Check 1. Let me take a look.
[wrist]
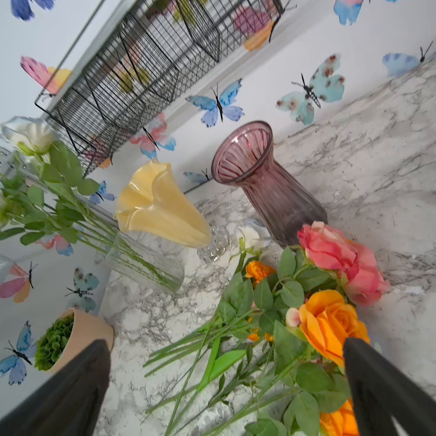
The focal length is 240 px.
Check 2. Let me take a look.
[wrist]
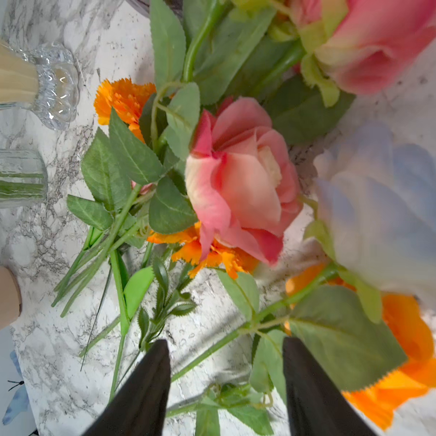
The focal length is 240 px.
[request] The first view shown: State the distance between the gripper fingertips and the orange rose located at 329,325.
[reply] 0.206 meters.
